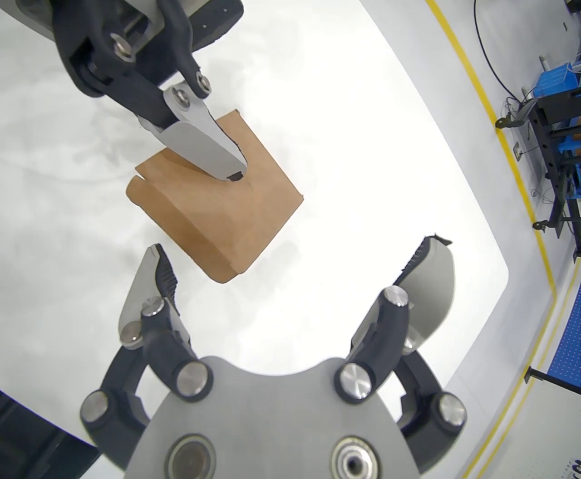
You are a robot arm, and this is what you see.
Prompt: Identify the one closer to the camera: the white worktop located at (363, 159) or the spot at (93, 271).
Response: The spot at (93, 271)

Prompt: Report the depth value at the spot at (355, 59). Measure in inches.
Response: 10.2 in

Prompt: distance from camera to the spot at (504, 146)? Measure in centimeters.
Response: 141.3 cm

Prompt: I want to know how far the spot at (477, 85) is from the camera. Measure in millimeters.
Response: 1283 mm

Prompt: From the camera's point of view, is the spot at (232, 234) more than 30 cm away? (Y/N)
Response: N

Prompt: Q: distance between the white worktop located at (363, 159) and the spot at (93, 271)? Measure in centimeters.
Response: 31.6 cm

